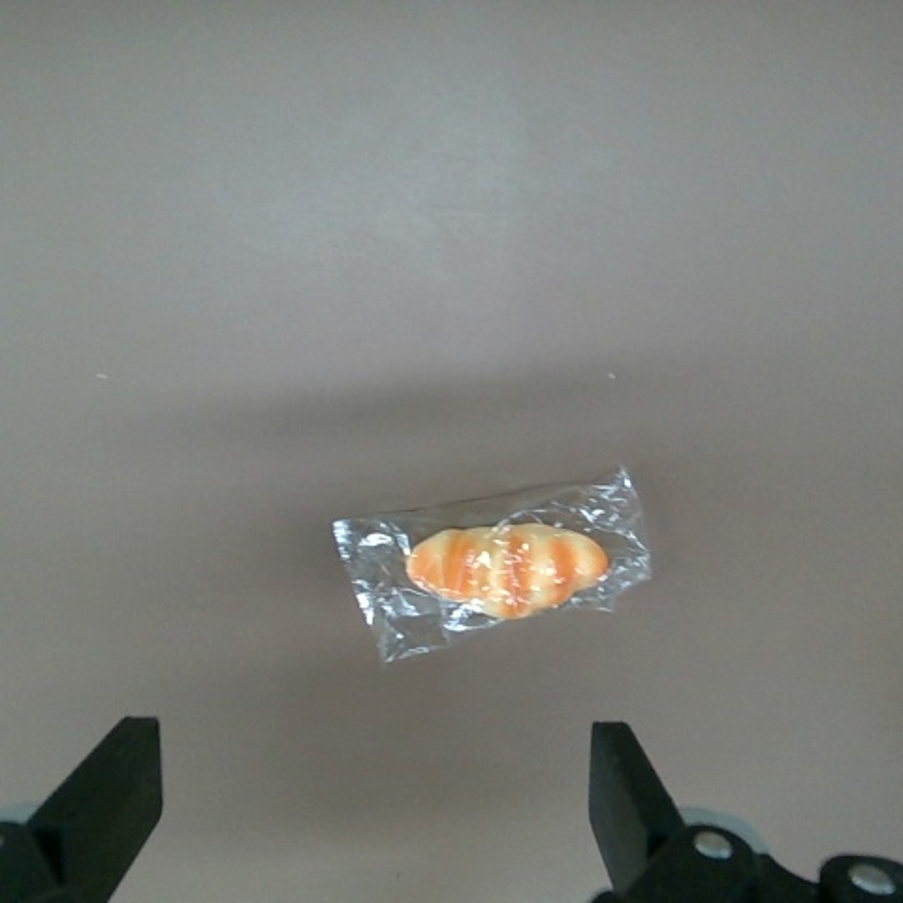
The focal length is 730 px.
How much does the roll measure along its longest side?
About 130 mm, I think.
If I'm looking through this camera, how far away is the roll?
It's roughly 469 mm from the lens.
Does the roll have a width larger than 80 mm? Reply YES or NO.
NO.
